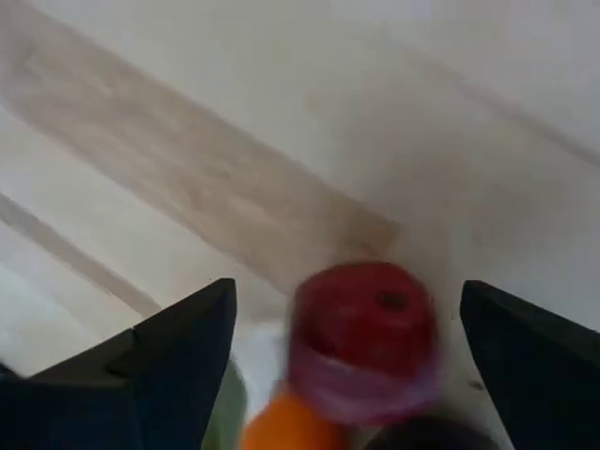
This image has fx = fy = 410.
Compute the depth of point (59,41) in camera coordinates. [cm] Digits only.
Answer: 15.0
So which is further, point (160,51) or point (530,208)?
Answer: point (160,51)
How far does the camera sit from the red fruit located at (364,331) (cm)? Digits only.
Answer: 10.9
